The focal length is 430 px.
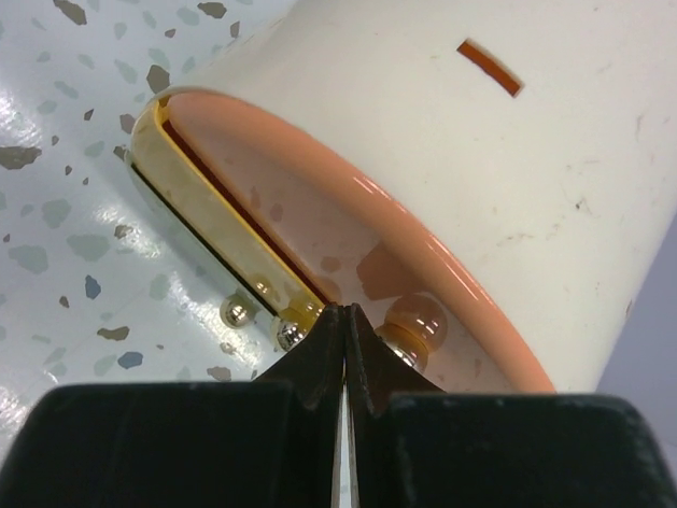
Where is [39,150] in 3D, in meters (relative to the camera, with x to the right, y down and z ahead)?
(-0.189, -0.066, 0.270)

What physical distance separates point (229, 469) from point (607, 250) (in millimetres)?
145

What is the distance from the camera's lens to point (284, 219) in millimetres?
143

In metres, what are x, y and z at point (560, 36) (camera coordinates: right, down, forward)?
(0.071, -0.070, 0.134)

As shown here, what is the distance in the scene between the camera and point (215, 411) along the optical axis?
32mm

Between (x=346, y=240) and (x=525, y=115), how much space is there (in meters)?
0.06

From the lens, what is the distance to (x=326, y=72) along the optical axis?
0.385 ft

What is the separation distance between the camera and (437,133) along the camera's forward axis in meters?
0.11

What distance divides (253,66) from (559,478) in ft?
0.41

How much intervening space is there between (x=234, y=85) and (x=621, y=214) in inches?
5.21

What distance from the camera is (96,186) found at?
286 mm

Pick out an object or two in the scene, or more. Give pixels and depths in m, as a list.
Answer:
- cream box (511, 178): 0.117 m
- small gold knobs (238, 309): 0.270 m
- yellow drawer (183, 183): 0.170 m
- orange drawer (351, 237): 0.123 m

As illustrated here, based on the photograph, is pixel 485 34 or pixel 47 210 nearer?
pixel 485 34

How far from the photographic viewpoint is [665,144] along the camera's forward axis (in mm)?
157

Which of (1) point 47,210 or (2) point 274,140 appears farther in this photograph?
(1) point 47,210

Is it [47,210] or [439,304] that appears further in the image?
[47,210]

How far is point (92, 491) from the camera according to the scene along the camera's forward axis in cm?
2.9

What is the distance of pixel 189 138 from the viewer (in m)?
0.14
